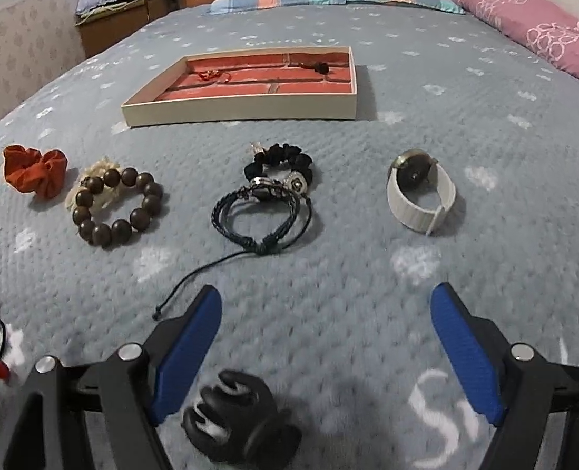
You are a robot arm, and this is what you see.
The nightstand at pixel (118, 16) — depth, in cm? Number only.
145.9
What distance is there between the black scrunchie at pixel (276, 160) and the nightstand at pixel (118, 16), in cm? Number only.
199.9
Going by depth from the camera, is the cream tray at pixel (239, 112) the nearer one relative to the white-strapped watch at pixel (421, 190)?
No
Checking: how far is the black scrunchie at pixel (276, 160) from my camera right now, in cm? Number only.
30.6
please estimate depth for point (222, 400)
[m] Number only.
0.130
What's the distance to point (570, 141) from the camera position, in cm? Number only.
30.4
